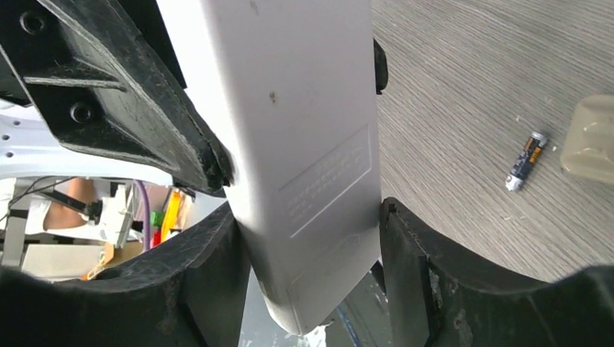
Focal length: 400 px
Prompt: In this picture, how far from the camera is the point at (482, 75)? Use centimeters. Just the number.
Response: 30.2

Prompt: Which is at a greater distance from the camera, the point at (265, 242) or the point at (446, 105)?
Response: point at (446, 105)

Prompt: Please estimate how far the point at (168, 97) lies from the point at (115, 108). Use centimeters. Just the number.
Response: 4.0

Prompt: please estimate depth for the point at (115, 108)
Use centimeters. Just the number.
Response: 12.5

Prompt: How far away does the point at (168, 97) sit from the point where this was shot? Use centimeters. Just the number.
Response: 9.5

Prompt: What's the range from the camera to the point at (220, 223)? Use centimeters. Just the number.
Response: 11.0

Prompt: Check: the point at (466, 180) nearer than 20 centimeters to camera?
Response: No.

